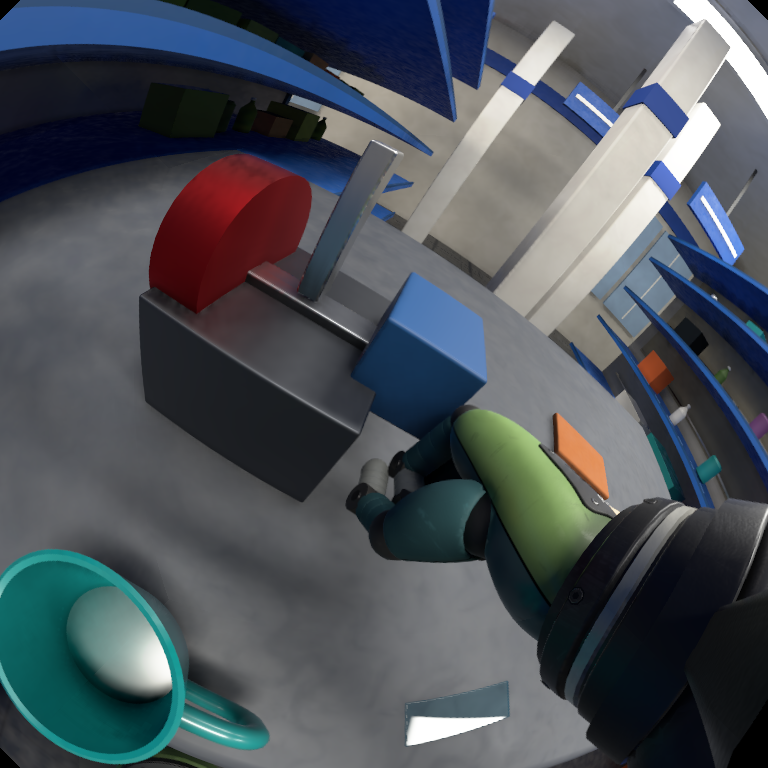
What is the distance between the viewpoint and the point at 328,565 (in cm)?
17.4

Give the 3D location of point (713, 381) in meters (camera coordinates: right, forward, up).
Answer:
(2.136, 1.273, 0.016)

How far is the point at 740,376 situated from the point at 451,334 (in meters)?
3.087

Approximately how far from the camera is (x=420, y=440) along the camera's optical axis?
157mm

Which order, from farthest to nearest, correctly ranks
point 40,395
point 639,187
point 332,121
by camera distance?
point 332,121, point 639,187, point 40,395

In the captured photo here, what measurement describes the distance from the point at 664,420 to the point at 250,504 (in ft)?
8.055

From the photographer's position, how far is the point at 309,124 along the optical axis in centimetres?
163.7

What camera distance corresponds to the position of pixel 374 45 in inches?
35.26

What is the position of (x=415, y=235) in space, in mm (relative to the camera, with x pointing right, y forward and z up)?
(335, 3126, 1577)

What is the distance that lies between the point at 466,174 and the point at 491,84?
2.067 m

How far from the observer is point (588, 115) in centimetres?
184.5

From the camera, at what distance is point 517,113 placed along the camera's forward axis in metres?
2.943

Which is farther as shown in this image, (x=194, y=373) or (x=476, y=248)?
(x=476, y=248)

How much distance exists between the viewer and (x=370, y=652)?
14.5 centimetres

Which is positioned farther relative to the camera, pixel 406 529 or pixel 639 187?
pixel 639 187

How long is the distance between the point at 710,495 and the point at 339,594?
2.744 meters

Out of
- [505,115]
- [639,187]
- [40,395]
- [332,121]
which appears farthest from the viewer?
[332,121]

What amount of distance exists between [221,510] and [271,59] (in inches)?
22.21

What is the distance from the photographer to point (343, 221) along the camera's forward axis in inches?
5.33

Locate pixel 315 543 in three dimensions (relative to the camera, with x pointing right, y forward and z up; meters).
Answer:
(-0.043, 0.180, -0.100)

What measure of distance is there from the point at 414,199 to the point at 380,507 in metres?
4.837

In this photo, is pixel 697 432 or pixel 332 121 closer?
pixel 697 432

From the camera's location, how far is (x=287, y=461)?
6.51 inches
